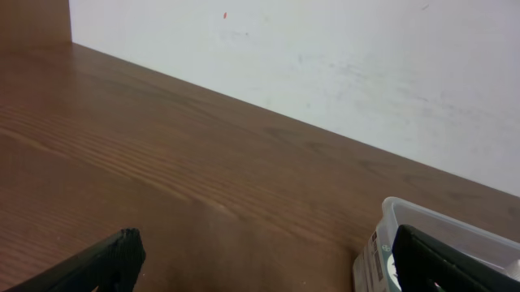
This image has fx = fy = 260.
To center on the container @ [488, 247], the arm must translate right.
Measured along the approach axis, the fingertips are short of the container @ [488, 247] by 13.4 centimeters.
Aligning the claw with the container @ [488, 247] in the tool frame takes 24.4 centimeters to the right and 14.9 centimeters down.
